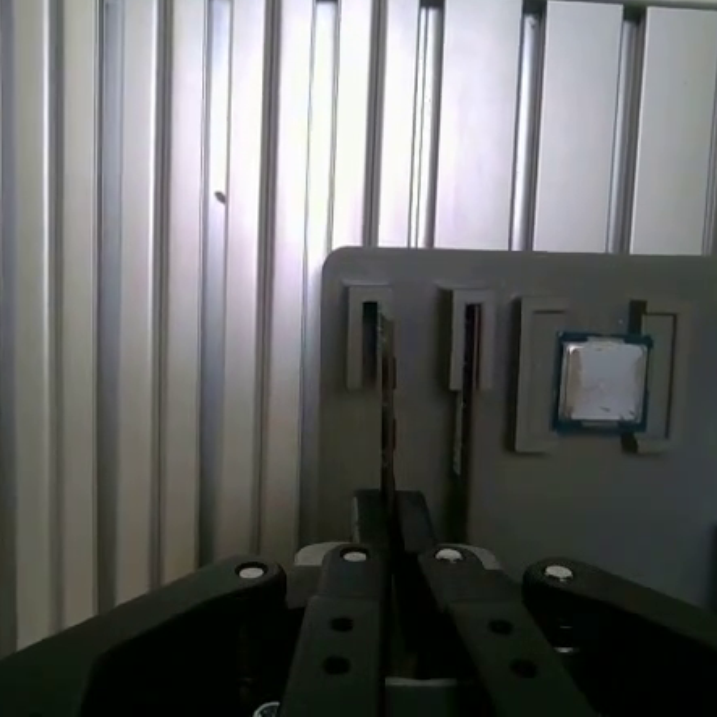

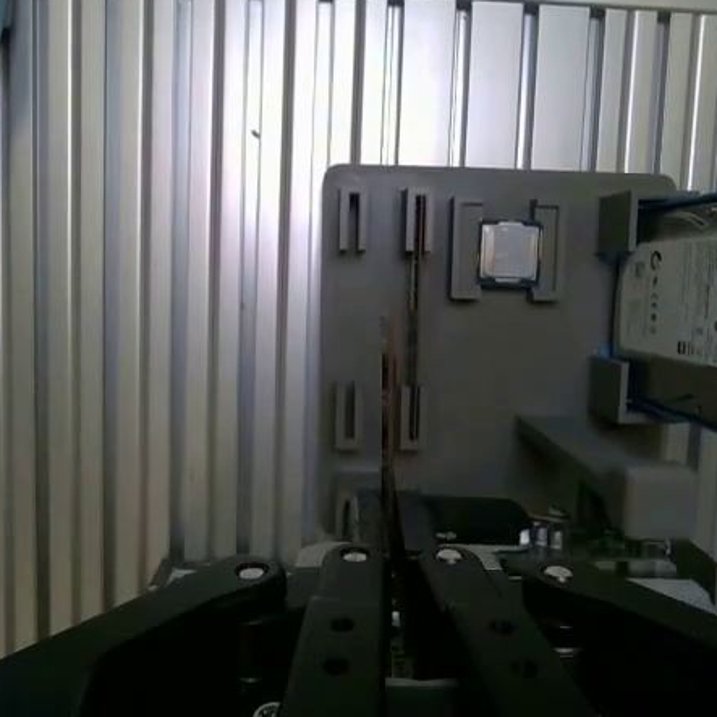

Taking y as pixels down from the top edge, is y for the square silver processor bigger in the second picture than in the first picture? no
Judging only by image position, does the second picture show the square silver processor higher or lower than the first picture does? higher
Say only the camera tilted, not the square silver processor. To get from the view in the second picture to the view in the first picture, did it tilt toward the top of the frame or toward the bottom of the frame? toward the top of the frame
